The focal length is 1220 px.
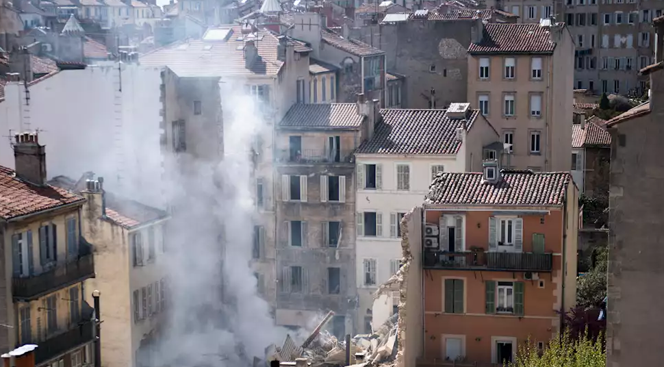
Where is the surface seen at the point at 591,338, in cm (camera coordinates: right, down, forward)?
(779, 466, 3676)

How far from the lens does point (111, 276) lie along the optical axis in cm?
4155

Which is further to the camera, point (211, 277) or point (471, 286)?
point (211, 277)

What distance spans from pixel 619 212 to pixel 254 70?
124ft

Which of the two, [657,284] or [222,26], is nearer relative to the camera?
[657,284]

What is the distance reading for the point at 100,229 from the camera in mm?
41698

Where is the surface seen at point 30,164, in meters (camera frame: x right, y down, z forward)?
(-8.74, -0.55, 35.25)

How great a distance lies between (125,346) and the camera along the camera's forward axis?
41592 millimetres

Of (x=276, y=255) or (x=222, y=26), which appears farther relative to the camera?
(x=222, y=26)

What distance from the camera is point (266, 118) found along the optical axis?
5503 cm

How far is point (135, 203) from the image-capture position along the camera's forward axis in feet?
153

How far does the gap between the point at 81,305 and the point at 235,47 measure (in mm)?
26757

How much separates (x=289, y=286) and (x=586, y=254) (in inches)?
553

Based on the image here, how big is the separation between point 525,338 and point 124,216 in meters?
14.8

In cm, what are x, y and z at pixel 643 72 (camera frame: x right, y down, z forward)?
(519, -184, 2034)

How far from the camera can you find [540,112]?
65.6 meters

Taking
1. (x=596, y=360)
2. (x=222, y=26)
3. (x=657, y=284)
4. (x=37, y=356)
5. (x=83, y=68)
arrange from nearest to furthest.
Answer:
1. (x=657, y=284)
2. (x=596, y=360)
3. (x=37, y=356)
4. (x=83, y=68)
5. (x=222, y=26)

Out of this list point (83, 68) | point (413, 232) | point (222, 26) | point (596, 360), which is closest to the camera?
point (596, 360)

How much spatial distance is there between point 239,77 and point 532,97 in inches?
707

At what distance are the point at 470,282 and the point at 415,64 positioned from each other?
35729mm

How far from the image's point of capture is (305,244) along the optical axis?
54184mm

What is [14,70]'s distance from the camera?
6025 cm

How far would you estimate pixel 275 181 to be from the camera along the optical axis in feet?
179
